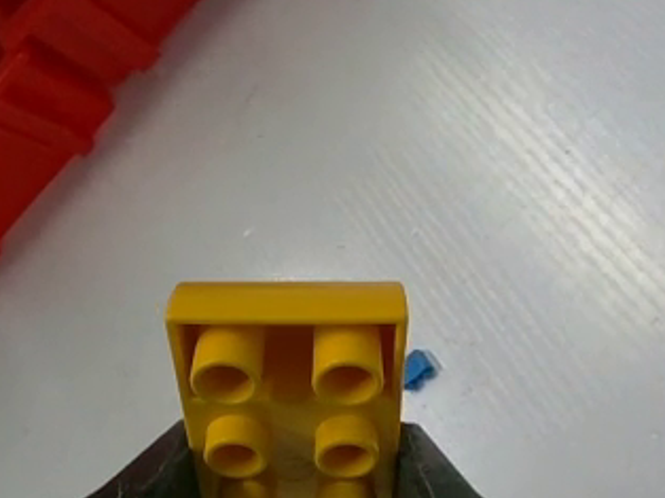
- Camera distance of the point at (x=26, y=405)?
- approximately 45.4 cm
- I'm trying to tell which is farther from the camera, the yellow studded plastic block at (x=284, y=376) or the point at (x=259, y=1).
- the point at (x=259, y=1)
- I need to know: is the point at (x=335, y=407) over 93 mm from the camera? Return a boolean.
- true
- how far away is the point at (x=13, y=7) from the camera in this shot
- approximately 40.6 cm
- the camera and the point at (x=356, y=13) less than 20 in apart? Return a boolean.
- true
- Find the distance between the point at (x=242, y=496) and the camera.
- approximately 12.6 cm
